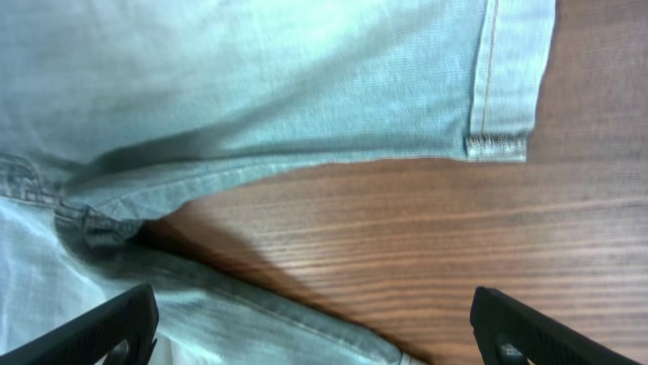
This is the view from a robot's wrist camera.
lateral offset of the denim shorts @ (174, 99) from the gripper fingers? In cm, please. 10.0 centimetres to the left
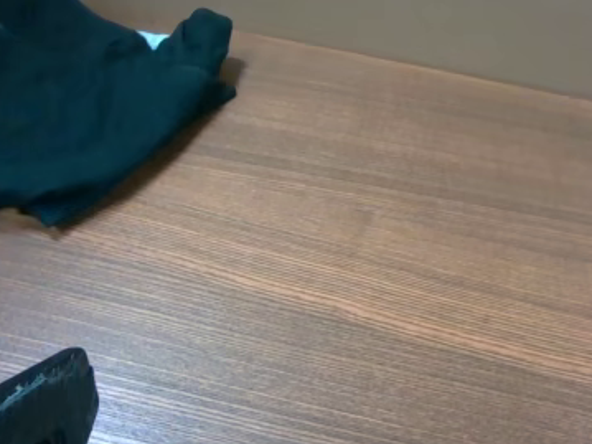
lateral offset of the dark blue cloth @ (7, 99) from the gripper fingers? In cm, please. 27.9 centimetres to the left
